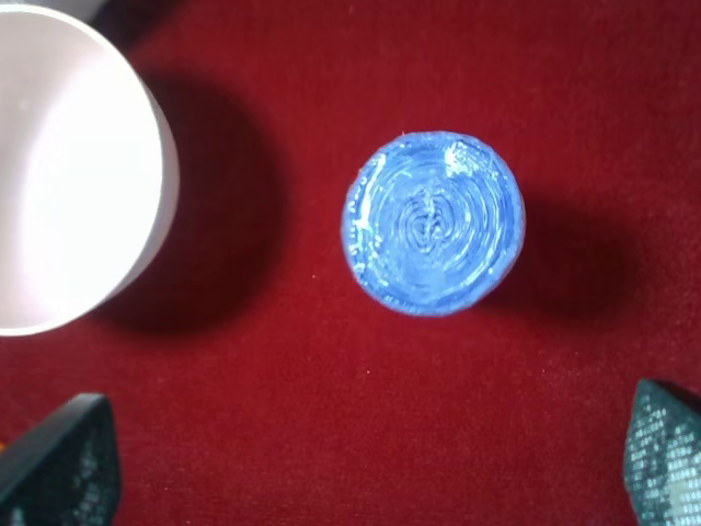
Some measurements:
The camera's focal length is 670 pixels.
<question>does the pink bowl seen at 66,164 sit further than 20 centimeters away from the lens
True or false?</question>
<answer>true</answer>
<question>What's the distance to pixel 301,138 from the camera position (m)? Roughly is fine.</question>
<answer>approximately 0.35 meters</answer>
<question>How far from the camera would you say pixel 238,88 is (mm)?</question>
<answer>approximately 355 millimeters</answer>
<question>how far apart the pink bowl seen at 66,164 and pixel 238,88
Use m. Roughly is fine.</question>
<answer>approximately 0.10 meters</answer>
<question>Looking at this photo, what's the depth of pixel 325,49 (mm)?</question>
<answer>approximately 347 millimeters</answer>
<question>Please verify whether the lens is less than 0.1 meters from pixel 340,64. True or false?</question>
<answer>false</answer>
